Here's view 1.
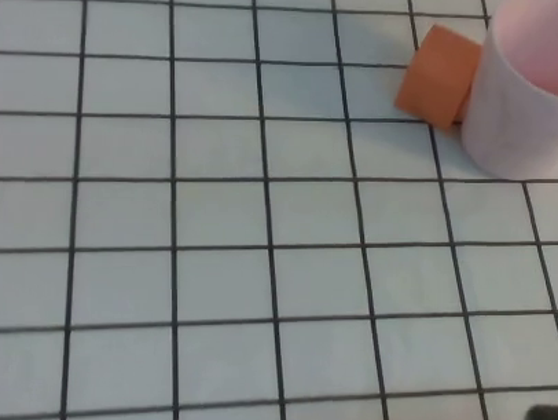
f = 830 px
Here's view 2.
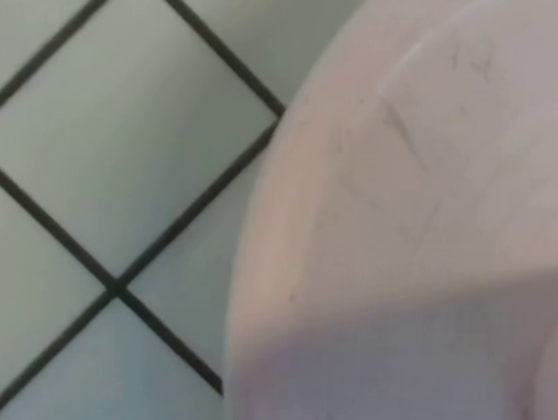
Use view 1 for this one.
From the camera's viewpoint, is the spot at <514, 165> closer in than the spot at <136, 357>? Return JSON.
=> {"estimate": false}
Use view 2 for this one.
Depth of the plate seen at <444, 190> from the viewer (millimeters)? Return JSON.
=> {"estimate_mm": 181}
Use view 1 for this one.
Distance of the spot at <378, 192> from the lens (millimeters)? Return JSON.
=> {"estimate_mm": 438}
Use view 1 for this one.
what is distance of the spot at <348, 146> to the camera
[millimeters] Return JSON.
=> {"estimate_mm": 454}
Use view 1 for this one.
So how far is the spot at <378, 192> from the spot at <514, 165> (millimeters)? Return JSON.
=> {"estimate_mm": 76}
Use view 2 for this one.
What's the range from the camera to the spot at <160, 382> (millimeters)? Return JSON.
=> {"estimate_mm": 184}
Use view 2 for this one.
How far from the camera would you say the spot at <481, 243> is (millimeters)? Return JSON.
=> {"estimate_mm": 182}
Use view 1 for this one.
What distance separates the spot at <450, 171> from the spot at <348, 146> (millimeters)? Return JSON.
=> {"estimate_mm": 58}
